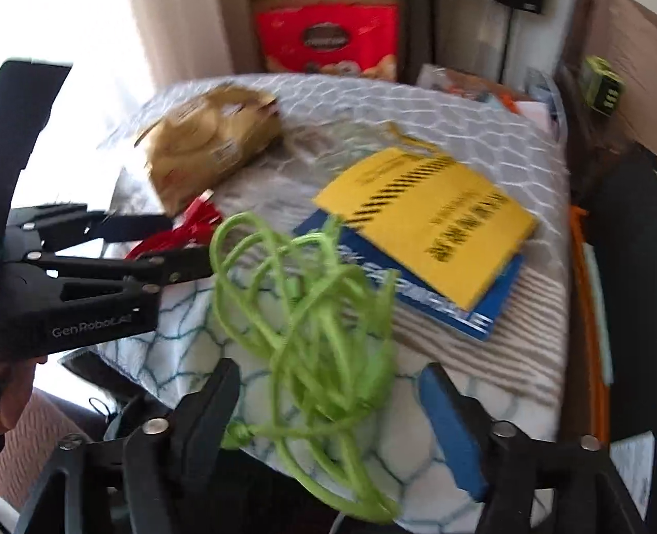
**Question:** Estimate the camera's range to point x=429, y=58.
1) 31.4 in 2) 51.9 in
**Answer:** 1) 31.4 in

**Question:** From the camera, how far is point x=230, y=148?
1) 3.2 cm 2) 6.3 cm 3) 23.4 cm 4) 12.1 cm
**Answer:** 3) 23.4 cm

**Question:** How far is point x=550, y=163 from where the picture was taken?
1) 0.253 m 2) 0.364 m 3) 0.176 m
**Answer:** 1) 0.253 m

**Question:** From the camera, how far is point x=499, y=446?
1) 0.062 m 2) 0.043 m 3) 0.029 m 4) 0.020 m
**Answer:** 1) 0.062 m

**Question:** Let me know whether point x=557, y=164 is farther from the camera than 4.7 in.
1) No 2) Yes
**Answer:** 2) Yes

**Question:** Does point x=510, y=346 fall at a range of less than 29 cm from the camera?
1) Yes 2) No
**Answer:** 1) Yes

